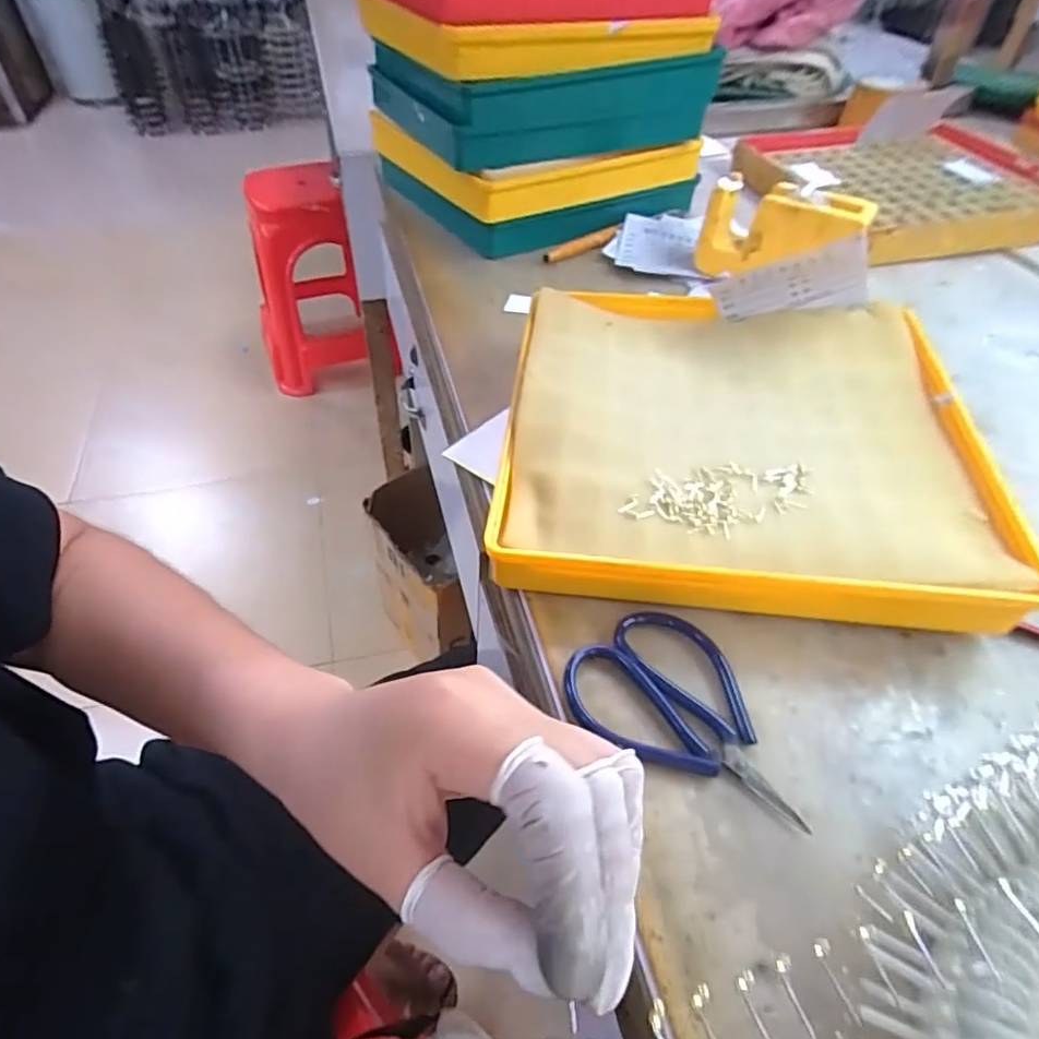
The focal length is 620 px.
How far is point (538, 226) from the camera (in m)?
0.681
